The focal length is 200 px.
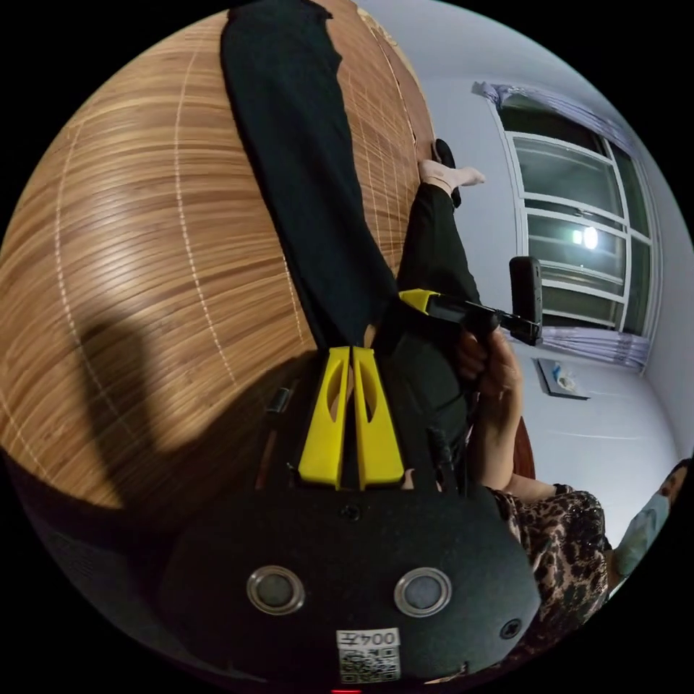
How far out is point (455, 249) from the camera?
350 millimetres

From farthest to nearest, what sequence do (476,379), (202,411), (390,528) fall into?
(476,379)
(202,411)
(390,528)

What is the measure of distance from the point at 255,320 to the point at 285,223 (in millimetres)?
74

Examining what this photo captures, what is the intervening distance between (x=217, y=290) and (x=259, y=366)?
0.061 metres

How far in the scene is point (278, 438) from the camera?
0.071 metres

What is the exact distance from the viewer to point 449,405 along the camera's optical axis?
9.71 inches

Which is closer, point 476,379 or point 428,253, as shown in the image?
point 476,379

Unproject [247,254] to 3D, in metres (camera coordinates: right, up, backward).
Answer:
(-0.066, 0.064, -0.114)

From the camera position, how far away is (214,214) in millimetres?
87

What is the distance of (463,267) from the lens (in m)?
0.342

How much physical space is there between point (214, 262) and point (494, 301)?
220.0cm

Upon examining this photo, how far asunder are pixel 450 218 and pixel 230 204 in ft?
1.555

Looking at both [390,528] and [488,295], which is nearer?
[390,528]

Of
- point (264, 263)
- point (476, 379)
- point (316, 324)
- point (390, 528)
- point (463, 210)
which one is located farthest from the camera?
point (463, 210)

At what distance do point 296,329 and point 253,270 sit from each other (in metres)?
0.060

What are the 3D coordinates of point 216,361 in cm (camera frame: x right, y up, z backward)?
(-8.1, -0.5, -10.9)

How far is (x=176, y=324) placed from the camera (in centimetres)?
8.4

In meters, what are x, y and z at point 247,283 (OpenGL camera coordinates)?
(-0.066, 0.046, -0.119)

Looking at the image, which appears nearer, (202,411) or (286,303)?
(202,411)

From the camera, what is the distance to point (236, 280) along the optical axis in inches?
4.39

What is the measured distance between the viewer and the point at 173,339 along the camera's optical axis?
8.4 cm

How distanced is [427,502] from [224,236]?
0.157 metres

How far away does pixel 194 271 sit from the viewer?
0.087 metres
